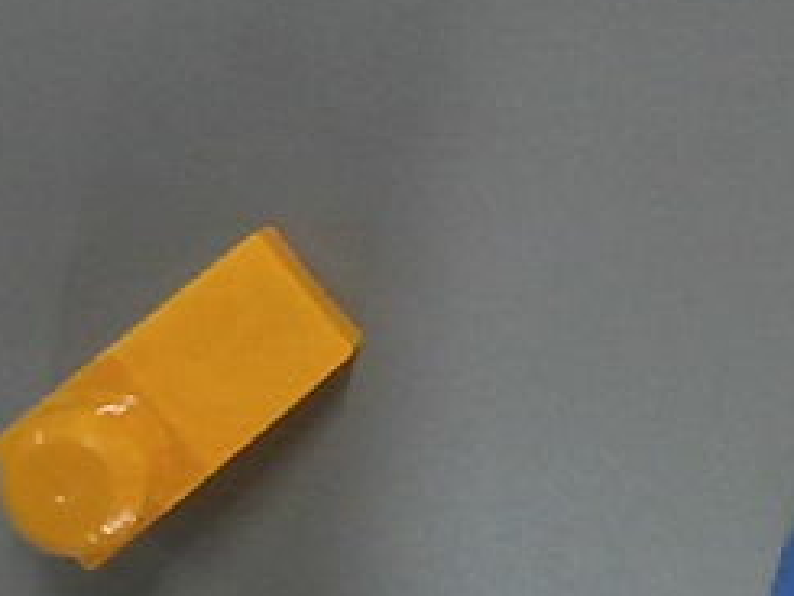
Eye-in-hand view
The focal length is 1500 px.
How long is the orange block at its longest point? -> roughly 72 millimeters
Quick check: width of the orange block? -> roughly 31 millimeters
